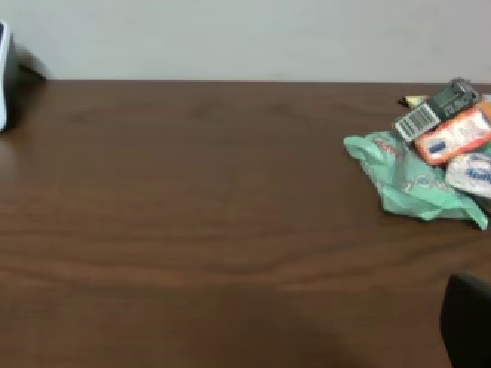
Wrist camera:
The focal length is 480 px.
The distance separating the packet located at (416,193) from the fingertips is 325 mm.
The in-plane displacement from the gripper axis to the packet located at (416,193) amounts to 177 mm to the right and 108 mm down.
